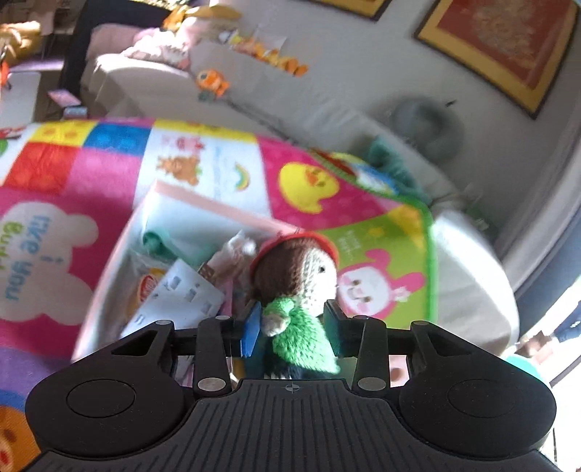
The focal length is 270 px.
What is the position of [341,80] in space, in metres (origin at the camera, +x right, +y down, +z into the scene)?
(0.236, -0.777, 1.143)

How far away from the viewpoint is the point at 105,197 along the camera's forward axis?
25.3 cm

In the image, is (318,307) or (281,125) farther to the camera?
(281,125)

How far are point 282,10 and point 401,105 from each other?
1011mm

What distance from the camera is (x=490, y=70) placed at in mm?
757

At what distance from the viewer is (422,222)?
379mm

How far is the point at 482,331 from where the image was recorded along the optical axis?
1.060 ft

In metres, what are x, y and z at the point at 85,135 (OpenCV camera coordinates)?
(-0.290, -0.147, 0.278)

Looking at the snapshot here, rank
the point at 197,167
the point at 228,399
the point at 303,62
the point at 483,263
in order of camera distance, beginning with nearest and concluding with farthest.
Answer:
1. the point at 228,399
2. the point at 197,167
3. the point at 483,263
4. the point at 303,62

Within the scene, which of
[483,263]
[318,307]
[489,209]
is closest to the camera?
[318,307]

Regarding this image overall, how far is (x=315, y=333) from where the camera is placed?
15.1cm

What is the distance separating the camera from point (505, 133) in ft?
2.628

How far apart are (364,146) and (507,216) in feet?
2.193

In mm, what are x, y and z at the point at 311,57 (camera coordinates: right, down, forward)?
(96, -963, 1199)

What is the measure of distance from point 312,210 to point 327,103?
782 millimetres

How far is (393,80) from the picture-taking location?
3.331ft

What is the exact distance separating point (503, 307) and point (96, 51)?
7.165ft

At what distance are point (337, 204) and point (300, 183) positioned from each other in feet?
0.236

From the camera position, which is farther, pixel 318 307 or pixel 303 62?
pixel 303 62

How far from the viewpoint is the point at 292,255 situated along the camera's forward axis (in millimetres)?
192

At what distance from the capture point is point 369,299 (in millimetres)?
325

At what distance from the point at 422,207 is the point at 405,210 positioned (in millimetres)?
28

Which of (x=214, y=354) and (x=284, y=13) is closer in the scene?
(x=214, y=354)
